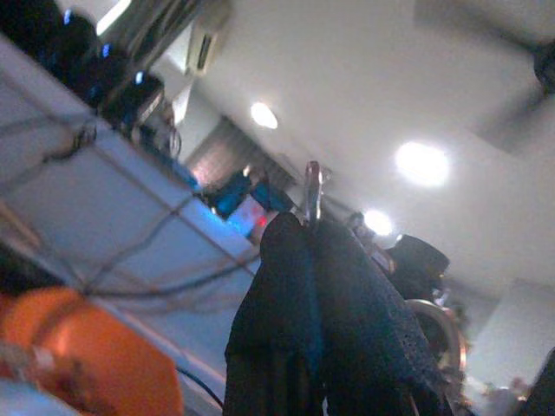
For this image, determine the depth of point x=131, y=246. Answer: 0.498 m.
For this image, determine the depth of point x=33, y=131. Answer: 0.452 m.
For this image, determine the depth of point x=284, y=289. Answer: 0.065 m.
